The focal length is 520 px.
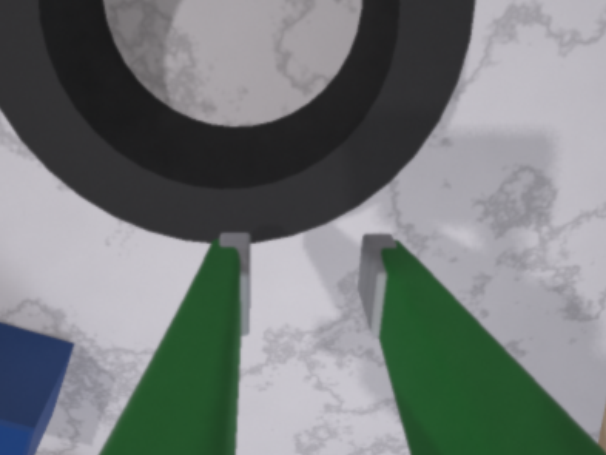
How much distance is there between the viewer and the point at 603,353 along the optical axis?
22.9 cm

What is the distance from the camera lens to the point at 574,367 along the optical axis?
232 millimetres

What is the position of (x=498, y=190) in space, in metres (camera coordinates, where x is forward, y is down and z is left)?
(0.187, -0.013, -0.069)

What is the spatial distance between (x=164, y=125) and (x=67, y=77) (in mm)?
37

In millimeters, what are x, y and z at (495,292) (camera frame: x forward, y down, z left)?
(209, 25, -75)

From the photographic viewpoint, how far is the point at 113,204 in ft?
0.417

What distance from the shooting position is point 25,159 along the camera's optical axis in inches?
6.67

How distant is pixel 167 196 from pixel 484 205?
0.116 metres

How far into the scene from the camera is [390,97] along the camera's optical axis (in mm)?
119

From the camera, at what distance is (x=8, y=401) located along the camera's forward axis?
0.576 ft

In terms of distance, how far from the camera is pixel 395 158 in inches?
4.96

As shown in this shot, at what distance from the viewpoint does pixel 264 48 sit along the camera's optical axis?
15.7cm

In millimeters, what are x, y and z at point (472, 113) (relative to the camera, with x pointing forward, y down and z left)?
(172, -37, -55)

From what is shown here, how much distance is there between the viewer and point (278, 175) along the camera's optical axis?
130mm
